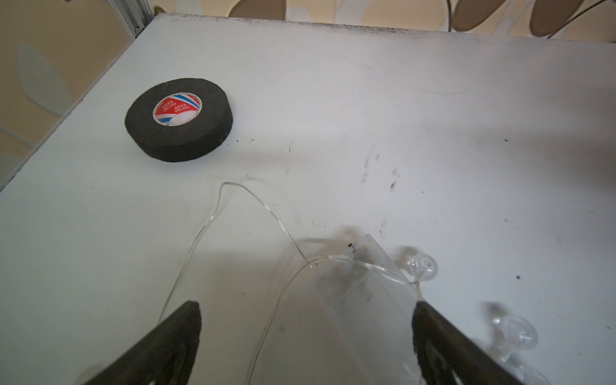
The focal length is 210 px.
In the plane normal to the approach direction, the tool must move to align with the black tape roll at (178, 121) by 4.4 inches left and 2.2 inches up.
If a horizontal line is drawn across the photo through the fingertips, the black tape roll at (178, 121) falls above it.
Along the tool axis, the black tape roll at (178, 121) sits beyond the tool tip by 5.2 inches.
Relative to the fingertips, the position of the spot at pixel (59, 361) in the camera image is lower.
